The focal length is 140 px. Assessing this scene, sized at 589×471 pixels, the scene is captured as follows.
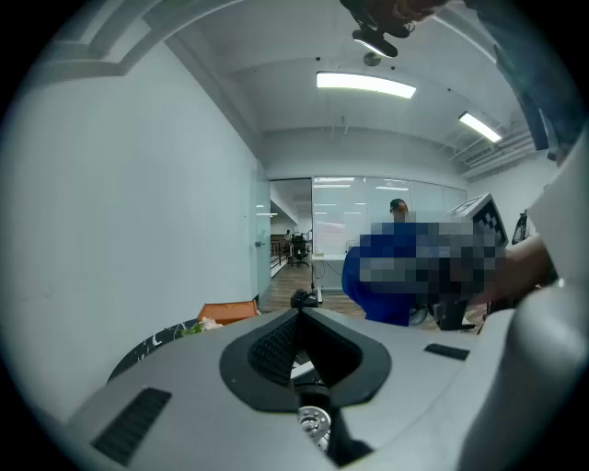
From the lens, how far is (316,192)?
2726mm

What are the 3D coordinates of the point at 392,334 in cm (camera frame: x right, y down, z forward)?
(4.9, 5.0, 5.4)

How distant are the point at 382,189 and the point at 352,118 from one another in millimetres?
1494

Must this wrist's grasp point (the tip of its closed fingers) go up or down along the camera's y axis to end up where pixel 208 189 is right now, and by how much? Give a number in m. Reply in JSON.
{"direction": "up", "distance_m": 0.513}

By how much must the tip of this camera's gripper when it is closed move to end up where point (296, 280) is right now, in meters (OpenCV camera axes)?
(-0.015, 1.062, 3.410)

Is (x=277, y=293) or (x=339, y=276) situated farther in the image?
(x=277, y=293)

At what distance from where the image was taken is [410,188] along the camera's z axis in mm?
2357

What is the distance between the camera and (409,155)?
7.275 ft

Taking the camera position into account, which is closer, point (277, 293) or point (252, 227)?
point (252, 227)

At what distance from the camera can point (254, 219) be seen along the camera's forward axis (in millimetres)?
2210

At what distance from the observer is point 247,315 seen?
0.51 metres

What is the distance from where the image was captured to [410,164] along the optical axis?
225.3 cm

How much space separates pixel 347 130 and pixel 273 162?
167.4 centimetres

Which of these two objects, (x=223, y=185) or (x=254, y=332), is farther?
(x=223, y=185)

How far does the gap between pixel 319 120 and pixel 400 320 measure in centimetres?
311.0

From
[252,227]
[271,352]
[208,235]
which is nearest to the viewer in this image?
[271,352]

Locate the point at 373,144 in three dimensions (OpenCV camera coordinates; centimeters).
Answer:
(155.4, -189.5, 232.7)

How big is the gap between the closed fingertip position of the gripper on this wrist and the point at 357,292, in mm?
71

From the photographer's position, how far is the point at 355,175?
2525 millimetres

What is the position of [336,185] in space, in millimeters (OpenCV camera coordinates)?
(789, -1047, 2643)

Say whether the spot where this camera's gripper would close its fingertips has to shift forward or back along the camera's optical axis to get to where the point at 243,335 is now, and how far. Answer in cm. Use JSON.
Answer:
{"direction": "back", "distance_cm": 4.6}

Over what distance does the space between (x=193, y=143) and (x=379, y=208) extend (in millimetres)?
3057

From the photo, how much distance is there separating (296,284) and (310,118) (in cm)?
354.7

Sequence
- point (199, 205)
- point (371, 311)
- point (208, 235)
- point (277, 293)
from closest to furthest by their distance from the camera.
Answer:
point (371, 311)
point (199, 205)
point (208, 235)
point (277, 293)

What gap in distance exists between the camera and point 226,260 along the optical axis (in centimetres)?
144.3

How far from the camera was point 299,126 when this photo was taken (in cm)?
236.6

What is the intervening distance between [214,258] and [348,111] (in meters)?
3.03
